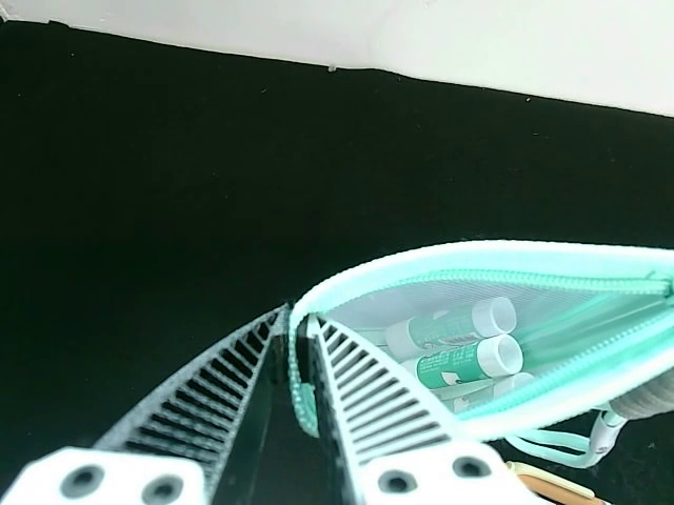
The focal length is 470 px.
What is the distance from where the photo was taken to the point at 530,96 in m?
0.398

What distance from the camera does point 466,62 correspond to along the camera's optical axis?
422 millimetres

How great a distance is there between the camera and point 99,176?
14.95 inches

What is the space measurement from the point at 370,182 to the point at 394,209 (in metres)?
0.030

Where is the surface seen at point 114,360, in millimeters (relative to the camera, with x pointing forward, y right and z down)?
(324, -151, 73)

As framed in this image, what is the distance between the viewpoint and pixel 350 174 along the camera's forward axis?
0.374 meters

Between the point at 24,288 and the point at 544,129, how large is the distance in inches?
16.32

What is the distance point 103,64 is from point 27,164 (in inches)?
4.36

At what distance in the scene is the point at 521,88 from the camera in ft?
1.334

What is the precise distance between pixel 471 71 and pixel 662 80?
164 mm

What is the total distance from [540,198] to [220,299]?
9.79 inches

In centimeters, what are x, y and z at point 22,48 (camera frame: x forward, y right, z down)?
(43.3, -28.7, -18.6)

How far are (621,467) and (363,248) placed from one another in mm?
214

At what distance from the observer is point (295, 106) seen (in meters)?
0.399

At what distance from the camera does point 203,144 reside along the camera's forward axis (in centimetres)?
38.8

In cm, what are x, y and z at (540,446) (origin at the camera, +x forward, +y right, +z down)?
(29.6, 12.6, 12.1)

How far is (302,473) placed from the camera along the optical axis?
0.959 feet

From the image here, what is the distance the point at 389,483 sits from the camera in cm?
7.7
